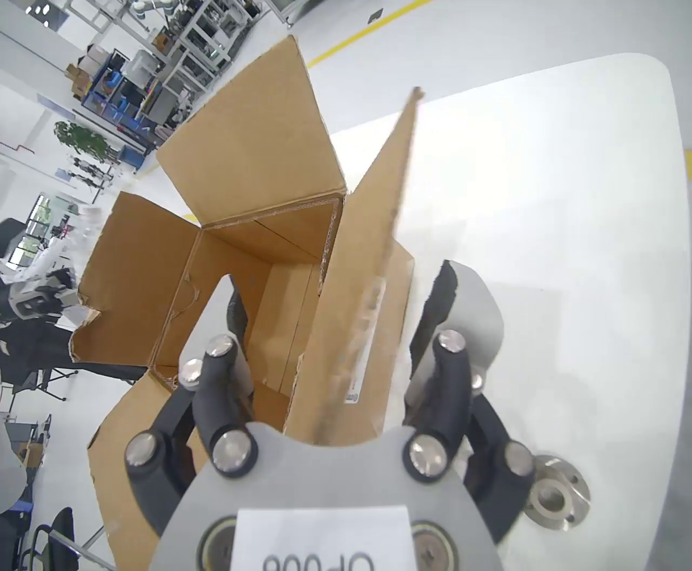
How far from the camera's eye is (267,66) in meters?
0.20

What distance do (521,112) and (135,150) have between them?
24.596ft

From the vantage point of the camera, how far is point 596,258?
0.739 ft

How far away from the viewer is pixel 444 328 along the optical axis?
0.262 ft

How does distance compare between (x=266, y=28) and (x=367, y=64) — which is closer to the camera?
(x=367, y=64)

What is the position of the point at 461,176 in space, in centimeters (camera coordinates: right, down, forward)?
(16.6, -13.1, 34.0)

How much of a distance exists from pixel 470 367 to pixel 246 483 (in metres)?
0.06

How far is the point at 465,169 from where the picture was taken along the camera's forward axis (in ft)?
1.12

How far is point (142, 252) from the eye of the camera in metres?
0.35

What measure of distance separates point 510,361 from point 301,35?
3.46 meters

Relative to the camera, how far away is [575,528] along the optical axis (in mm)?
174

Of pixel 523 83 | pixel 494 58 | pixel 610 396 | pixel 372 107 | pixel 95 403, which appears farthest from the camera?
pixel 95 403

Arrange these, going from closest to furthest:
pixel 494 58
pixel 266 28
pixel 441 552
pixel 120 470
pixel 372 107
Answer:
1. pixel 441 552
2. pixel 120 470
3. pixel 494 58
4. pixel 372 107
5. pixel 266 28

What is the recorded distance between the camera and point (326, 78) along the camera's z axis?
6.411 feet

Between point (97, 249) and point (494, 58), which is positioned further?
point (494, 58)

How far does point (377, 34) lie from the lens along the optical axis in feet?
5.65

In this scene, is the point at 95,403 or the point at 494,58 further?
the point at 95,403

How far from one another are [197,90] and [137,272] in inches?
225.15

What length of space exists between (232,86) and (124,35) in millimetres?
6742

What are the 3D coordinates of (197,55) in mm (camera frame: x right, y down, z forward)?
(-2239, -3525, 3947)

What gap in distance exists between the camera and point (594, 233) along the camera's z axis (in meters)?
0.23

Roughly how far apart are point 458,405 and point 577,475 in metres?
0.24

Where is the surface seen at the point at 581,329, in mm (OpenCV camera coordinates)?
(219, 49, 217)
